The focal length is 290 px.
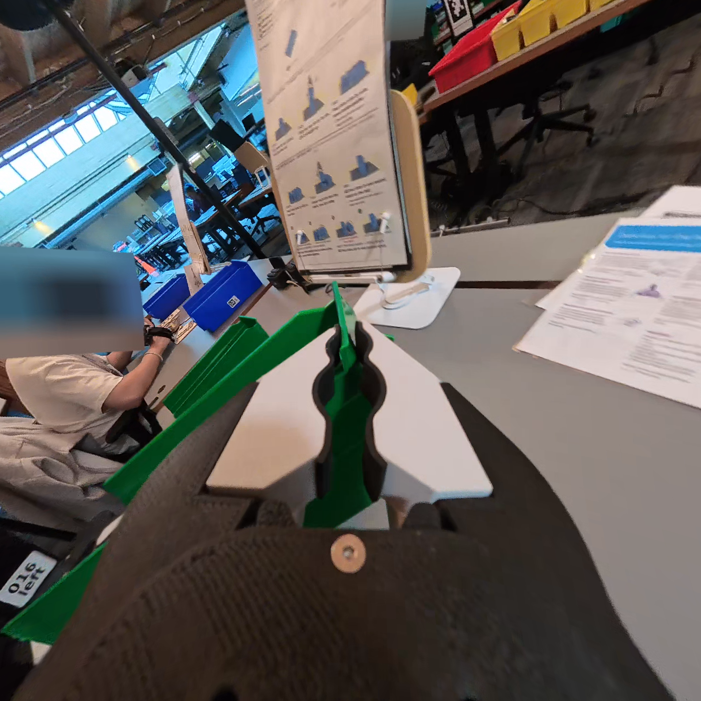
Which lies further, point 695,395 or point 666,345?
point 666,345

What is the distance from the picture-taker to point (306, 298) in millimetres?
886

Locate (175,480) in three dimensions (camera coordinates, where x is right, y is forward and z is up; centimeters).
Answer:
(-3.9, 6.5, -2.9)

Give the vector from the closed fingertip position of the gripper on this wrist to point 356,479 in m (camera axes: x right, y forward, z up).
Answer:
(0.003, 0.027, -0.093)

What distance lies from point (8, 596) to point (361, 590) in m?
0.441

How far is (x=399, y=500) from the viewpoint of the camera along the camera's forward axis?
72 millimetres

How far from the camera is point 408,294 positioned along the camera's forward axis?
0.613 metres

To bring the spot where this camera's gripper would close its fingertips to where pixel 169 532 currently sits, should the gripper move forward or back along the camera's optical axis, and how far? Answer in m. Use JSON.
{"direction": "back", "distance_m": 0.096}

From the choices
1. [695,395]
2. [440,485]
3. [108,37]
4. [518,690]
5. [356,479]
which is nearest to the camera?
[518,690]

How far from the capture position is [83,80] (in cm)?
466.0

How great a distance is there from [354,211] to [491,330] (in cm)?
28.1

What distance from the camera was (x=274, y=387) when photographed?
0.301 feet

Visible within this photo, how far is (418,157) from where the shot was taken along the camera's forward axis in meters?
0.355

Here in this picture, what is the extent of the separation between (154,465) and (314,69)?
53.8cm

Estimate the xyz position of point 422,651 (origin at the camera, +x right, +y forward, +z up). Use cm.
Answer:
(1.0, 4.0, -4.1)

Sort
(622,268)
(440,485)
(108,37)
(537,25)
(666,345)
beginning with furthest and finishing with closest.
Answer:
1. (108,37)
2. (537,25)
3. (622,268)
4. (666,345)
5. (440,485)

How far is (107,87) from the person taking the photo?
4823mm

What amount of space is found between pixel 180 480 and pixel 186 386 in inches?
29.88

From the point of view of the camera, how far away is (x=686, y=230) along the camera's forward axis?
1.296 ft

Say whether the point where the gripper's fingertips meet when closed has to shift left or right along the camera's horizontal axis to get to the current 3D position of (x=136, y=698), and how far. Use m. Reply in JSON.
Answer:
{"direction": "left", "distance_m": 0.027}

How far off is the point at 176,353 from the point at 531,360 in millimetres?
1207

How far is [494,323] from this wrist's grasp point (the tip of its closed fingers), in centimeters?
38.8

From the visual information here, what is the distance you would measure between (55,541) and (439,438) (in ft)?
4.351

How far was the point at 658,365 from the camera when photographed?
0.316m

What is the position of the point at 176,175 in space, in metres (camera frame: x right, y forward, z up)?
(-0.760, 1.282, 0.765)

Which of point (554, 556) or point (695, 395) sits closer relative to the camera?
point (554, 556)

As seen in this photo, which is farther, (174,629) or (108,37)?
(108,37)
